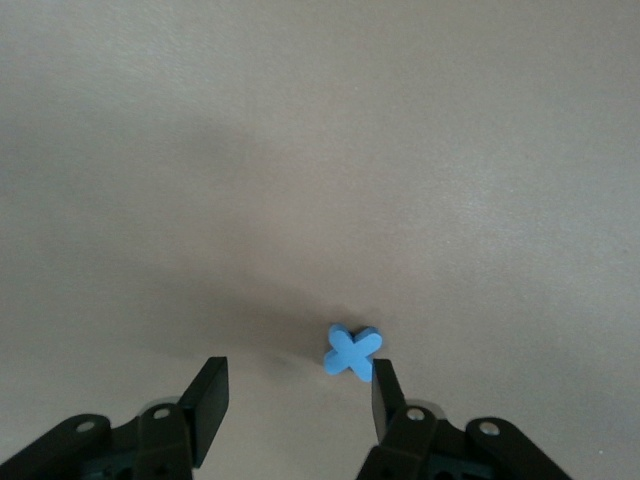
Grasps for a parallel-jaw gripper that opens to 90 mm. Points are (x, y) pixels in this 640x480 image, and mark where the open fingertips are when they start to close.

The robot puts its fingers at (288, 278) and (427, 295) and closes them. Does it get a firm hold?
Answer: No

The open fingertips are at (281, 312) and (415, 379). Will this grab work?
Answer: Yes

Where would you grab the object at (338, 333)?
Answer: [[300, 354], [404, 334]]

